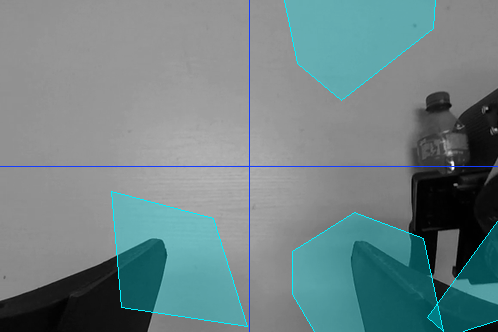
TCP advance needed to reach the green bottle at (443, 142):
24.9 centimetres
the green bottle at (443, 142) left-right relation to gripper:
right
